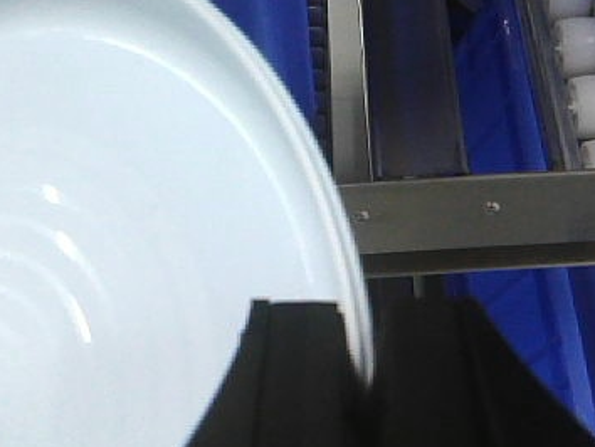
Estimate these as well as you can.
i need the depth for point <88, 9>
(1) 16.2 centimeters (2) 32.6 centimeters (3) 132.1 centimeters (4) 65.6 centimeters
(1)

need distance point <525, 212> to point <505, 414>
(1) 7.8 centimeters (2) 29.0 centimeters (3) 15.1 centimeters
(2)

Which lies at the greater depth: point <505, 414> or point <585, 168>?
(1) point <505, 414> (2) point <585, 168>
(2)

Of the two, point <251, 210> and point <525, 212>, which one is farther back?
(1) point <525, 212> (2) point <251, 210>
(1)

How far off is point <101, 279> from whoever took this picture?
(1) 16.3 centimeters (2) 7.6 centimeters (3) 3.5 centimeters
(1)

